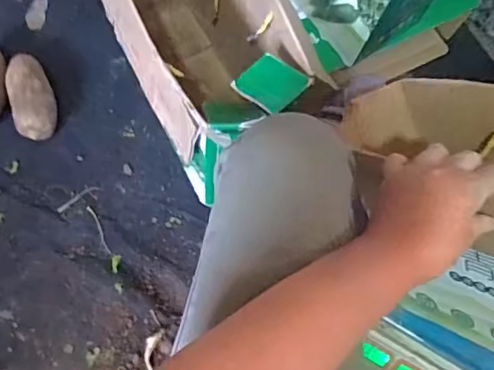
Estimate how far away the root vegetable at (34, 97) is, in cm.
84.2
